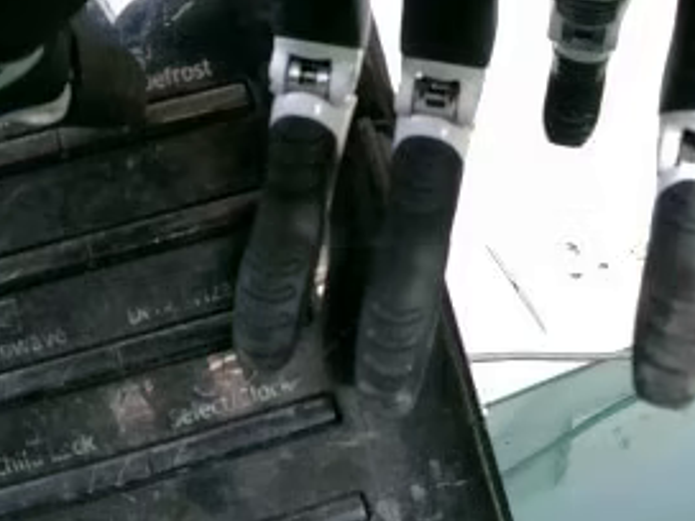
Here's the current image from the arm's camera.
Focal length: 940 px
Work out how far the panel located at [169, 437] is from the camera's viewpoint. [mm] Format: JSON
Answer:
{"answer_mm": 142}
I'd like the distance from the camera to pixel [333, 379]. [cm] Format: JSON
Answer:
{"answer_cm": 14.7}
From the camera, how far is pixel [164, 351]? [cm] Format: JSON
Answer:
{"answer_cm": 14.3}
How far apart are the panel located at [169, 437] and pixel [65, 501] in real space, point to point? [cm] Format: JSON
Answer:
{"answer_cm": 1.9}
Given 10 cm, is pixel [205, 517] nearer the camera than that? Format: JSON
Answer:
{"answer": false}
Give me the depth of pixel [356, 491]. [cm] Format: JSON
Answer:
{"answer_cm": 14.7}
